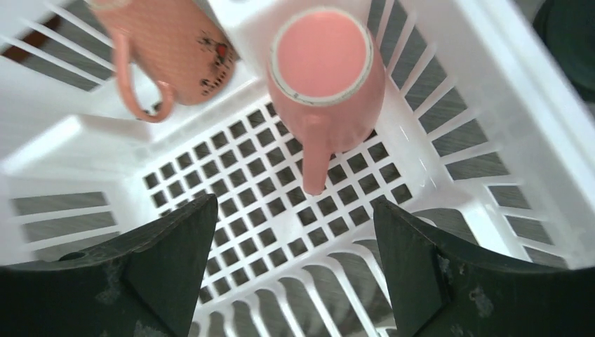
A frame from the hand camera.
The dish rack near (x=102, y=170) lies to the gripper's left.
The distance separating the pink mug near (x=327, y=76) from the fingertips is 0.07 m.
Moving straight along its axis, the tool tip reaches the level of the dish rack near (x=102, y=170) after 0.08 m.
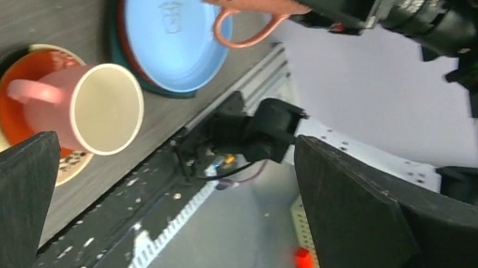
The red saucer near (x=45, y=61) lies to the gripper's left.
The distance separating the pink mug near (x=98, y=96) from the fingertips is 0.25 m.
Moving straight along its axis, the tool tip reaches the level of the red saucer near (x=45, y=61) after 0.21 m.
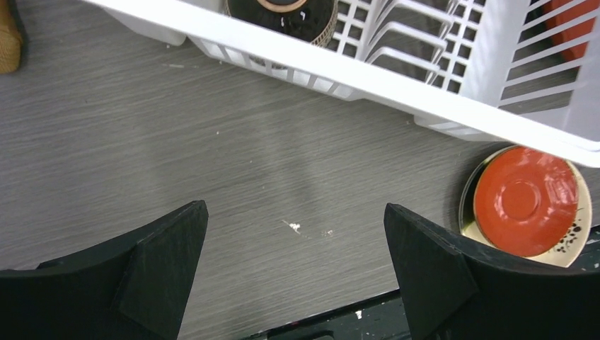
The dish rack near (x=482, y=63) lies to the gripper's right.
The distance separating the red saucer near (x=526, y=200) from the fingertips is 0.31 m.
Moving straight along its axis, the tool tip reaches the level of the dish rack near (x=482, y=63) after 0.22 m.
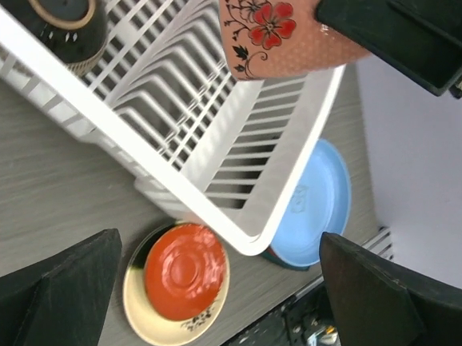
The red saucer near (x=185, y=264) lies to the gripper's left.
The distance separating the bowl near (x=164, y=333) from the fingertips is 0.31 m.
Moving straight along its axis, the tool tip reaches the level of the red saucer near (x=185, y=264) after 0.12 m.
